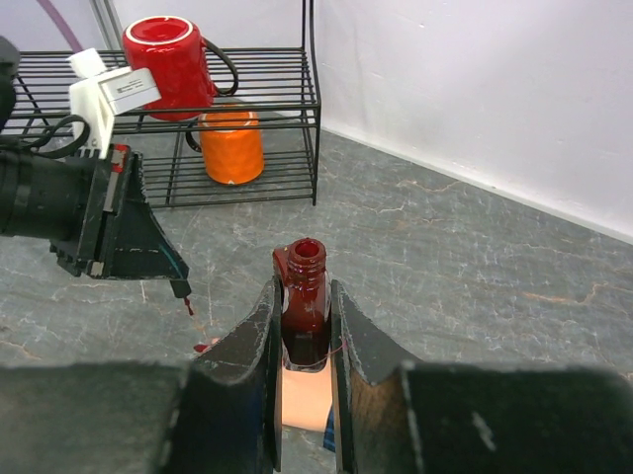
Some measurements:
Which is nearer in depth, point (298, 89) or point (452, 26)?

point (452, 26)

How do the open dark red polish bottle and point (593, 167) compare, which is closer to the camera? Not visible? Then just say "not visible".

the open dark red polish bottle

